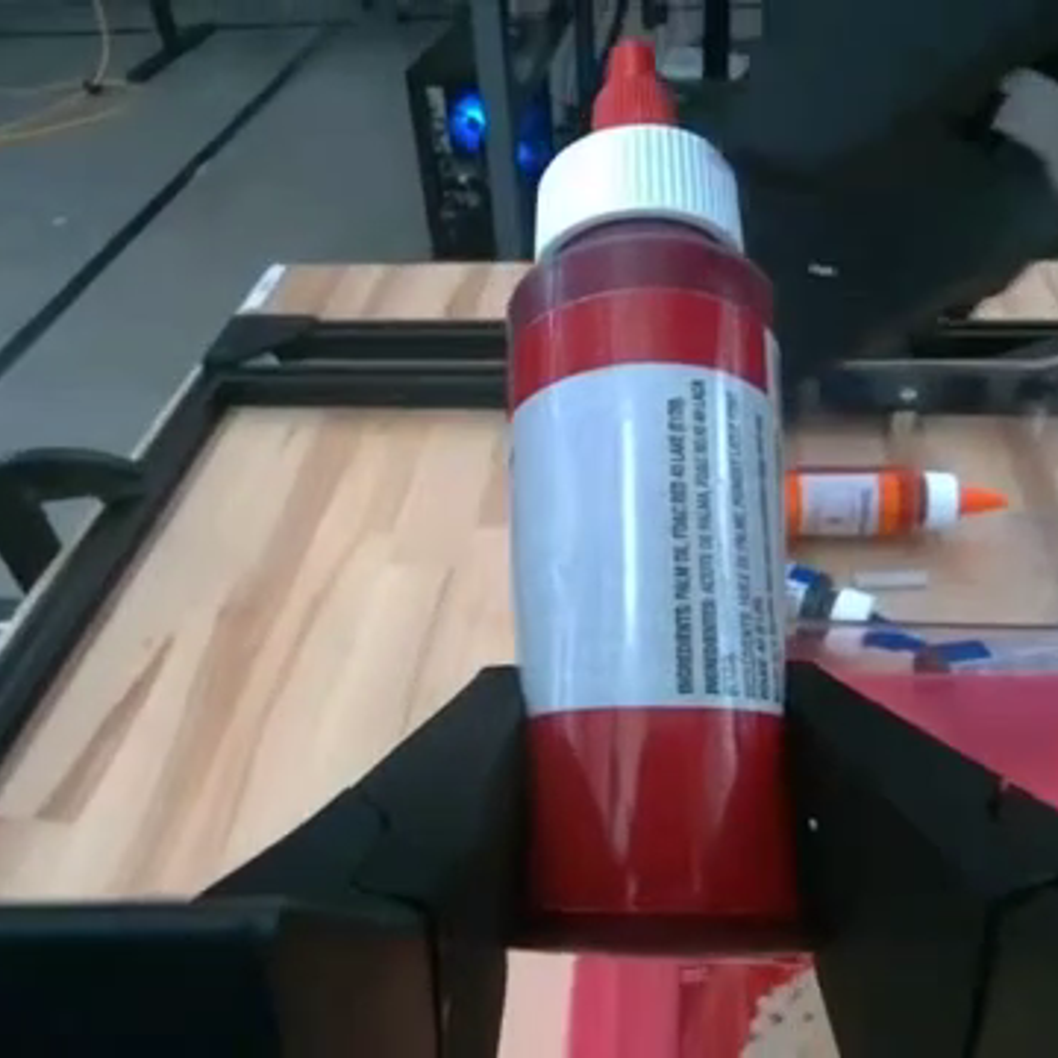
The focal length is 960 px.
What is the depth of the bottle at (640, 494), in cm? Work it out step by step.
Physical span: about 2.9 cm
Edges: (514, 498), (781, 490)
Apparent span = sqrt((781 - 514)^2 + (498 - 490)^2) = 267 px
Depth = focal length * physical span / apparent span = 960 * 2.9 / 267 = 10.4 cm
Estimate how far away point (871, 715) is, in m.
0.090
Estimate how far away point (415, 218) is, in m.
2.978
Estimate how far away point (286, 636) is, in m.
0.468
